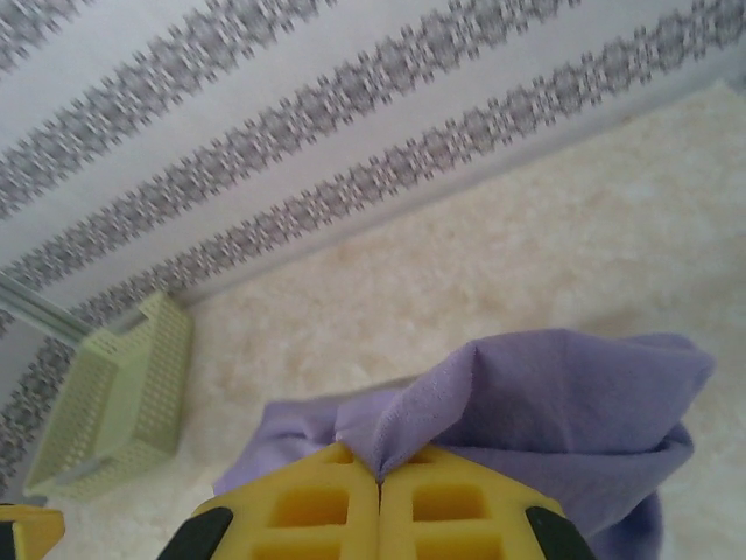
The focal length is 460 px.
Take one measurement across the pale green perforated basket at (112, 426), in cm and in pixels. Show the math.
Actual size ~ 32.4 cm
Edges: (87, 498), (166, 296)
Size in the image = sqrt((166 - 87)**2 + (498 - 296)**2) = 217 px
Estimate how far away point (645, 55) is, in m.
0.549
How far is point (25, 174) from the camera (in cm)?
67.5
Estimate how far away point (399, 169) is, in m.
0.670
